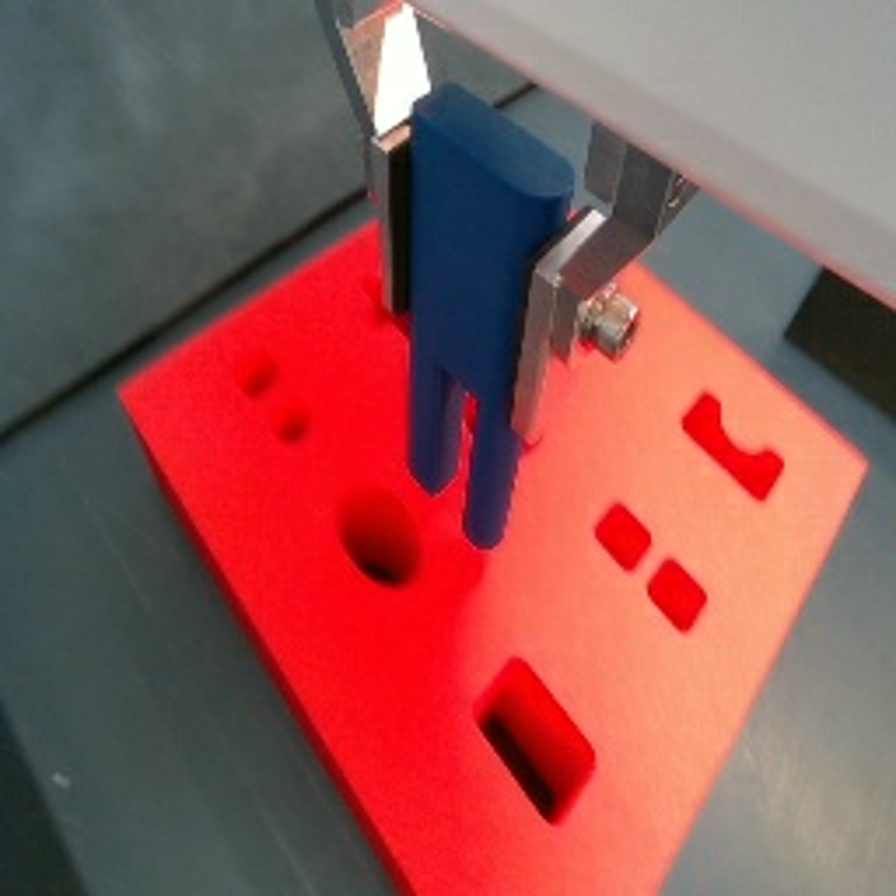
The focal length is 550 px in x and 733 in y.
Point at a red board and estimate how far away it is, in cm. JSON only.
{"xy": [554, 708], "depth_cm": 18.4}
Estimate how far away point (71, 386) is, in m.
0.275
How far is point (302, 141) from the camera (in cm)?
33.8
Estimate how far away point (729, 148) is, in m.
0.066
